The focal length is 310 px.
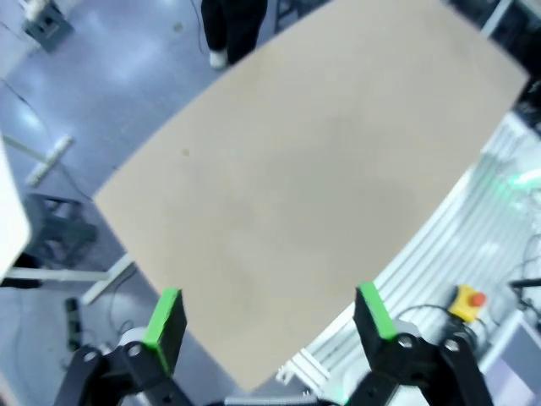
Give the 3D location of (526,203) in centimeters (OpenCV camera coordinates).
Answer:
(80.1, -1.5, 71.9)

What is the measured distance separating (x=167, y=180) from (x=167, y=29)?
182.9 cm

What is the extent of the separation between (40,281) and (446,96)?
7.672 feet

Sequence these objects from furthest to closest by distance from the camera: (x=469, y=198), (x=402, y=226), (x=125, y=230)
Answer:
(x=469, y=198)
(x=125, y=230)
(x=402, y=226)

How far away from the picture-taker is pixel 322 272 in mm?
613

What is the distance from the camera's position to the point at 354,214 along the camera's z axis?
631 millimetres

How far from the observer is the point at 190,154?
695mm

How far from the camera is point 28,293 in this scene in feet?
5.269

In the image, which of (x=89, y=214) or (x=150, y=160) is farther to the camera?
(x=89, y=214)

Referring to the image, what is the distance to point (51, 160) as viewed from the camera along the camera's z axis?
172.7 centimetres

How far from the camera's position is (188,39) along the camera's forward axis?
1.864 metres

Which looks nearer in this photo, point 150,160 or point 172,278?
point 172,278

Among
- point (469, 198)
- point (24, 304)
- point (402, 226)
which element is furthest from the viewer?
point (24, 304)

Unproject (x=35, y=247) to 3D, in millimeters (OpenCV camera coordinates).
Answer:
(-1208, 202, 1252)

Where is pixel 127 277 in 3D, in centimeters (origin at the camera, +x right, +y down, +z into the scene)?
(-80.1, 39.1, 157.2)

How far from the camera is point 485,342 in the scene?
2.146 ft

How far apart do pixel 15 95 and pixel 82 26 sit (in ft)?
2.938

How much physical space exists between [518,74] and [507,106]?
171 mm

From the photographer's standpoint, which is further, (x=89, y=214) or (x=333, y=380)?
(x=89, y=214)

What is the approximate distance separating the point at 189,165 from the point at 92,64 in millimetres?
1998

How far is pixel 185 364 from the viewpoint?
145.4 cm

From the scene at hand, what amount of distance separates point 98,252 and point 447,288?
1.745 m

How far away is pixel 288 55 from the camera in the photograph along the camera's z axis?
2.397 ft
